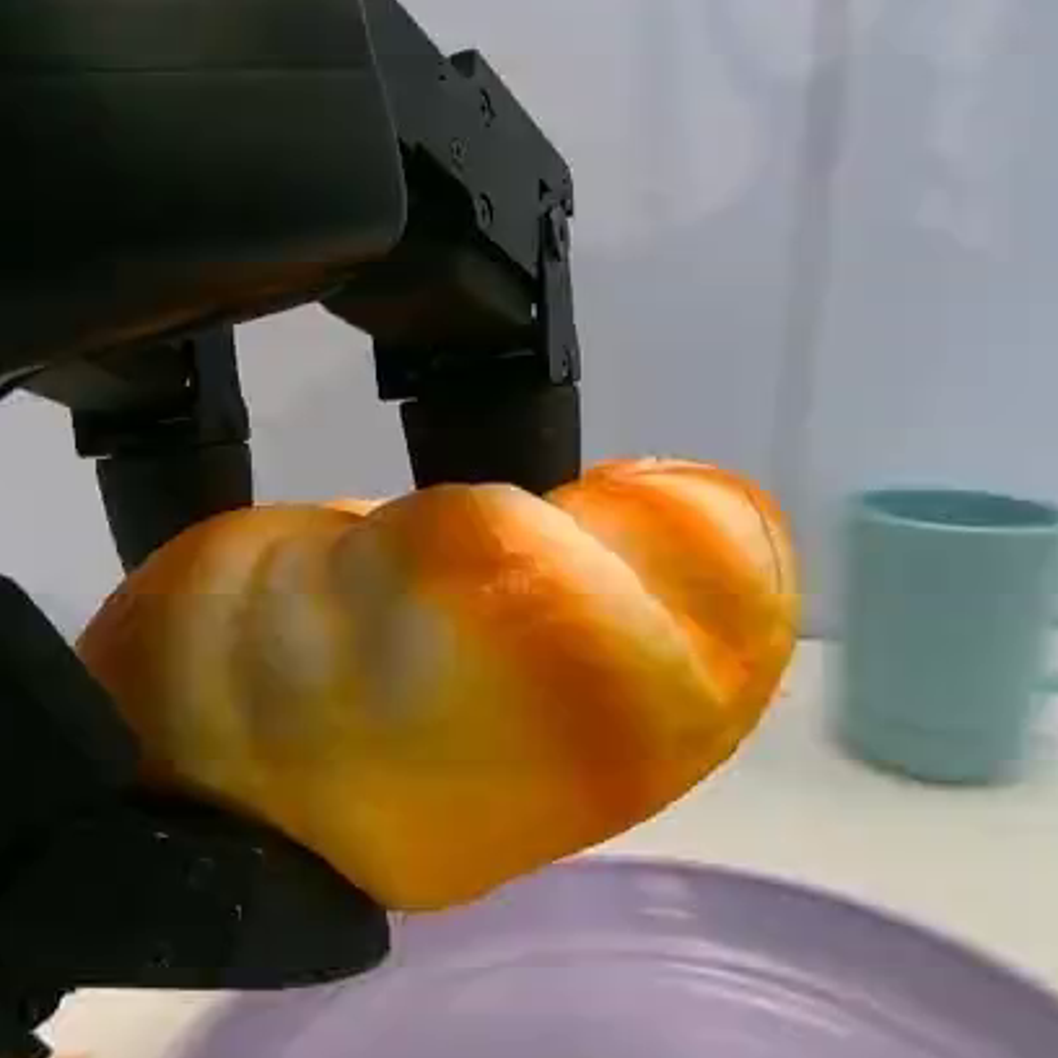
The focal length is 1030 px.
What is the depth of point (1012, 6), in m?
0.428
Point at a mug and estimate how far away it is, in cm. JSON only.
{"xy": [958, 574], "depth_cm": 34.0}
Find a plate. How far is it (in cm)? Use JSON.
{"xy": [610, 997], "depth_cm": 24.2}
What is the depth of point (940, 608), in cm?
34.6
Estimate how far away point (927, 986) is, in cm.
23.1
